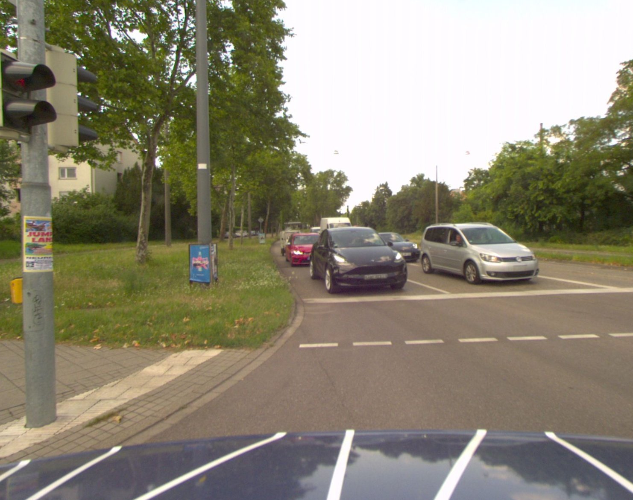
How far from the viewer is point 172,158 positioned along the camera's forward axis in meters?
25.8

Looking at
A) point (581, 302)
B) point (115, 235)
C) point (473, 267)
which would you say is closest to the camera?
point (581, 302)

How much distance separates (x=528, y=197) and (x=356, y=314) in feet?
85.9

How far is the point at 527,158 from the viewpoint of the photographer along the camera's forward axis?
29658mm

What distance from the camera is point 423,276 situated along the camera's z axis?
501 inches

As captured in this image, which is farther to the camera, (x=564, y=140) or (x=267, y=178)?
(x=267, y=178)

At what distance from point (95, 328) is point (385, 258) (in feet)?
19.5

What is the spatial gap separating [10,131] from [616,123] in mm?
29412

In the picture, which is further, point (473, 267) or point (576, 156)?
point (576, 156)

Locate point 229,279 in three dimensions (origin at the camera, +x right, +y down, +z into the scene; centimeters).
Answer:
(-255, 89, 1222)

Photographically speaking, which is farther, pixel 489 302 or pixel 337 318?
pixel 489 302

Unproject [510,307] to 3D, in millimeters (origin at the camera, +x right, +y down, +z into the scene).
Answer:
(3996, 1167, 7636)

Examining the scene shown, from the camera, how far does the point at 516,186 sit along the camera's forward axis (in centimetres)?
2817

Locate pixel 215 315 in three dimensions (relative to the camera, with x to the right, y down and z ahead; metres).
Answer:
(-1.73, 1.15, 7.11)

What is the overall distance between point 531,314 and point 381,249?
4.24m

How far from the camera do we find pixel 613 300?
762 cm

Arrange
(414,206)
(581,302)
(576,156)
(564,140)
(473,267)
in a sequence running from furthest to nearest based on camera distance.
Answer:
(414,206) → (564,140) → (576,156) → (473,267) → (581,302)

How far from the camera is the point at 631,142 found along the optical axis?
74.7 ft

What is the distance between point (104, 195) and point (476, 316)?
43.9m

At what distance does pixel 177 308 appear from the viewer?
25.5 feet

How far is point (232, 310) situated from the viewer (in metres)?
7.48

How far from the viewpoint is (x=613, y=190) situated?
23745 millimetres

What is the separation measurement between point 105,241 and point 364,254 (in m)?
36.2
